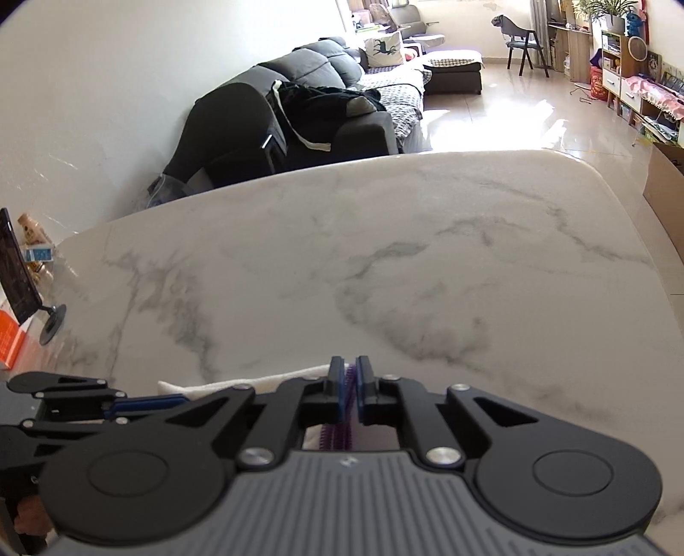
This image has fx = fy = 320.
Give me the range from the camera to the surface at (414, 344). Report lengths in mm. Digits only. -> 182
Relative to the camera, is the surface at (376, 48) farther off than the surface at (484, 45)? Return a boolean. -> false
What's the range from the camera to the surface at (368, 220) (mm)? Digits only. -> 273
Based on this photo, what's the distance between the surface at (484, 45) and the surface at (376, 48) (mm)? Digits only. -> 1957
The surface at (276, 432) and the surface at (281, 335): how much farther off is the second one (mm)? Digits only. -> 147
